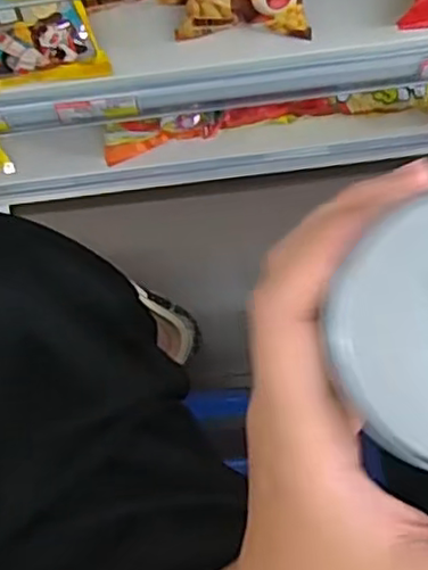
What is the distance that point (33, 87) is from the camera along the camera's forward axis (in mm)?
590

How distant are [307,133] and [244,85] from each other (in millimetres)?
262

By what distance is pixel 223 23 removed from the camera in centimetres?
56.1

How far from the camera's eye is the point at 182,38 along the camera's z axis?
0.571 meters

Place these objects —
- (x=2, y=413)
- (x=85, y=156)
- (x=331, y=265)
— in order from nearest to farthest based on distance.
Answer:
(x=331, y=265)
(x=2, y=413)
(x=85, y=156)

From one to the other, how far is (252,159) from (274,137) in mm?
42

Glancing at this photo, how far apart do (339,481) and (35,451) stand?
0.250 m

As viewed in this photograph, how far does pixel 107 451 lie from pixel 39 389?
53mm

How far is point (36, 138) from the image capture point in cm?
84.9

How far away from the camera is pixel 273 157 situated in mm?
891

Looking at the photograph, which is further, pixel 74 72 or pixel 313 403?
pixel 74 72

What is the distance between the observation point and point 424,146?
924 mm

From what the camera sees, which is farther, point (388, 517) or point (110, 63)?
point (110, 63)

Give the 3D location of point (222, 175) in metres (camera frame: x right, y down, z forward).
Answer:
(0.010, -0.135, 0.896)

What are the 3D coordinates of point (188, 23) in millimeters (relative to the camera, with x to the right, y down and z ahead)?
(-20, -206, 563)

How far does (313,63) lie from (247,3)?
3.37 inches

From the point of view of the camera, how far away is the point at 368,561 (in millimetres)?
202

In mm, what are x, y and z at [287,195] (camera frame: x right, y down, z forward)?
(105, -129, 1045)

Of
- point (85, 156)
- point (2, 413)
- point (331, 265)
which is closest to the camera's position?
point (331, 265)

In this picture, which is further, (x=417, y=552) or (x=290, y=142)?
(x=290, y=142)

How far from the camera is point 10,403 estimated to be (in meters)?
0.417

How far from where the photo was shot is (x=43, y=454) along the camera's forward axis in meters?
0.407

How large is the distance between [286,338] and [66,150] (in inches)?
28.30
